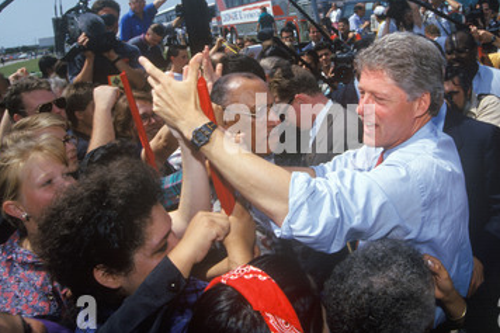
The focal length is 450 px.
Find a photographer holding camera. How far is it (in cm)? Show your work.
Pixel: (104, 49)
Opposite edges: (93, 4), (115, 85)
Apparent size = sqrt((115 - 93)^2 + (85 - 4)^2) = 84 px
Physical size: about 43.1 cm
Distance = focal length * physical size / apparent size = 450 * 43.1 / 84 = 230.9 cm
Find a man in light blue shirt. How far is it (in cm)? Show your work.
Pixel: (356, 176)
Opposite edges: (156, 111), (462, 181)
Apparent size = sqrt((462 - 156)^2 + (181 - 111)^2) = 314 px
Physical size: about 75.7 cm
Distance = focal length * physical size / apparent size = 450 * 75.7 / 314 = 108.5 cm
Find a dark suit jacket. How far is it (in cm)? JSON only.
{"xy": [486, 186], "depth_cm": 166.6}
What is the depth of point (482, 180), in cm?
166.2
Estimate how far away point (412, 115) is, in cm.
119.2
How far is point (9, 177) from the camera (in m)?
1.394
